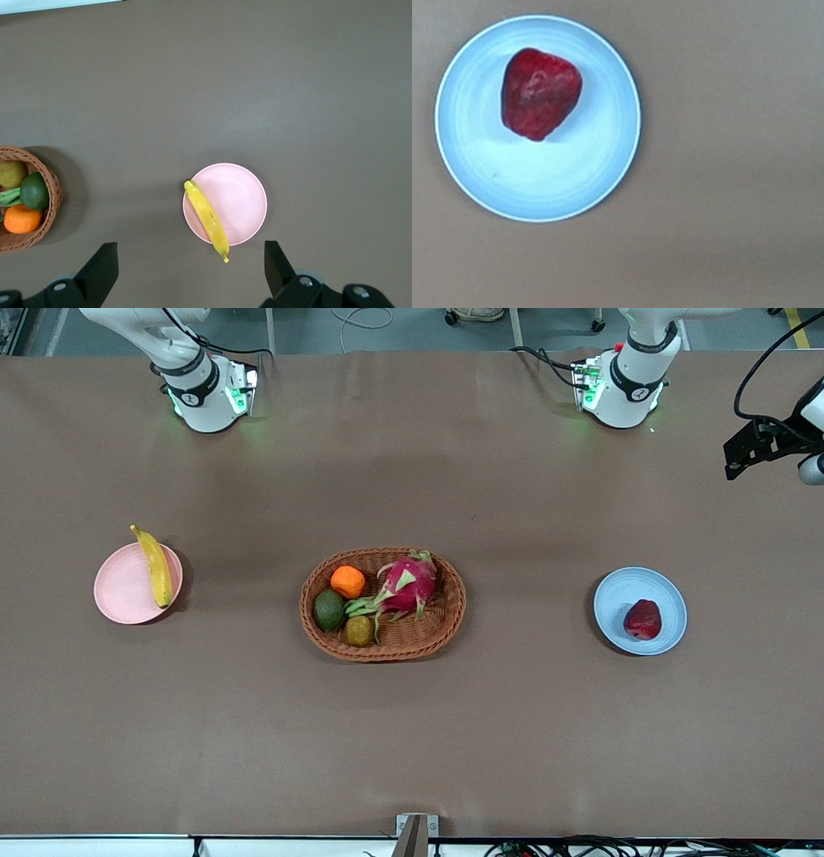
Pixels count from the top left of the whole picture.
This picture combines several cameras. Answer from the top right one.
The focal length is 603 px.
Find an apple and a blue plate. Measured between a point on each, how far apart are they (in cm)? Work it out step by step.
Apple: at (538, 93), depth ≈ 53.2 cm
Blue plate: at (541, 172), depth ≈ 61.0 cm
Difference across the image ≈ 6.6 cm
Depth difference = 61.0 - 53.2 = 7.8 cm
Straight-line distance = sqrt(difference across the image^2 + depth difference^2) = sqrt(6.6^2 + 7.8^2) = 10.2 cm
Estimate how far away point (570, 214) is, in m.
0.604
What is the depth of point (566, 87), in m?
0.534
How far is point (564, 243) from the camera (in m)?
0.630
